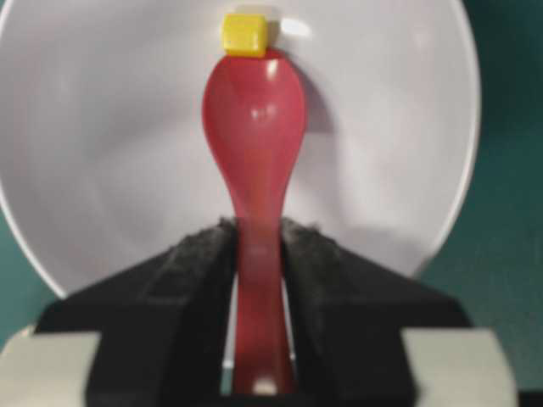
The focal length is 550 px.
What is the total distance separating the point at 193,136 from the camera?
0.723 ft

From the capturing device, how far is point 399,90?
0.628 feet

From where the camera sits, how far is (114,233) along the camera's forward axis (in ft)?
0.667

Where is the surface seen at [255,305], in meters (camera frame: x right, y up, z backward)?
(-0.003, -0.026, -0.155)

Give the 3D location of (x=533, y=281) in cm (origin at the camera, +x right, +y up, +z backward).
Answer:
(10.9, -2.9, -22.5)

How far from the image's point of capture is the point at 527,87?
220 millimetres

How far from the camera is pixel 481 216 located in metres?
0.226

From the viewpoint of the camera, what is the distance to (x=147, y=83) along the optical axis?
0.212 metres

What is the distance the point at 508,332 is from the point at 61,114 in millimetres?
195

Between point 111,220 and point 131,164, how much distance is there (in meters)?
0.024

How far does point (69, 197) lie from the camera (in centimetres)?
19.4

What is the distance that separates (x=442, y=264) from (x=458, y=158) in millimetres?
75

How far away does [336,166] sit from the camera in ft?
0.703

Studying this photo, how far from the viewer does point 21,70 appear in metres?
0.179

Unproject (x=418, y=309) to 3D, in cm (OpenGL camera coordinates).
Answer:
(2.3, -1.5, -8.4)

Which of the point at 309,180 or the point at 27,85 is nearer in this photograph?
the point at 27,85

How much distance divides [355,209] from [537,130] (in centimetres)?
8.2

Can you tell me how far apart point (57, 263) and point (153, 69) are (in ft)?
0.267

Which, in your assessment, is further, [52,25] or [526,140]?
[526,140]

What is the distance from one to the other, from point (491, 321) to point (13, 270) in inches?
8.34
